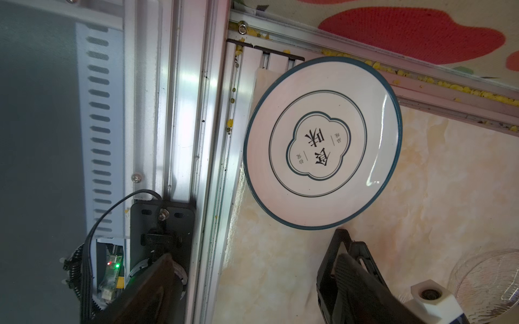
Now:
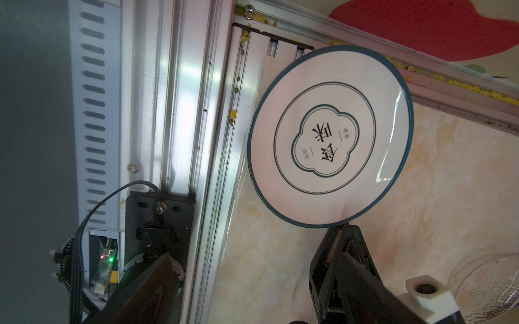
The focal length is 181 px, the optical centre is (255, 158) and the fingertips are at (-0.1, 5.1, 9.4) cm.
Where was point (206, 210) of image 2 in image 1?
[206, 216]
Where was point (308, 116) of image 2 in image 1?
[300, 123]
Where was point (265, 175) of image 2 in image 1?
[262, 180]
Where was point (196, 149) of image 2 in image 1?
[196, 157]
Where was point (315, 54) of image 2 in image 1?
[305, 65]
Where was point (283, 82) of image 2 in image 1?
[276, 92]
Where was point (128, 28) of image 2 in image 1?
[130, 49]
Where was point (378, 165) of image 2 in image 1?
[369, 169]
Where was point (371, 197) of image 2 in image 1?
[364, 198]
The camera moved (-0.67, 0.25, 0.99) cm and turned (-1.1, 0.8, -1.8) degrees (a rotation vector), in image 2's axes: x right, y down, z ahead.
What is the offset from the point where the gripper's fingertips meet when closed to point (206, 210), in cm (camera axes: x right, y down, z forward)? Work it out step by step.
Match in image 1: (206, 216)
Lens distortion: small
With the camera's turn undone = (206, 216) rotated by (1.1, -0.8, 1.8) degrees = (202, 211)
Parallax in x = 202 - 206 = -4 px, too small to triangulate
Depth: about 22.0 cm
Right of the camera: about -6.0 cm
Down from the camera: about 5.9 cm
From the fingertips = (right, down, depth) - fingertips = (-6.0, 5.9, 22.0) - (-0.1, 5.1, 9.4) = (-5.9, 0.8, 12.6) cm
Would the fingertips close on that exact spot? no
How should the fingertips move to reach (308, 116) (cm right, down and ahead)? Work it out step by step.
Match in image 1: (300, 123)
Lens distortion: small
With the camera's turn undone = (300, 123) rotated by (1.1, -0.8, 1.8) degrees = (299, 121)
Parallax in x = 299 - 308 = -9 px, too small to triangulate
Depth: about 18.9 cm
Right of the camera: about 5.4 cm
Down from the camera: about -4.1 cm
From the fingertips = (right, down, depth) - fingertips = (5.4, -4.1, 18.9) - (-0.1, 5.1, 9.4) = (5.5, -9.2, 9.5) cm
Would the fingertips close on that exact spot? no
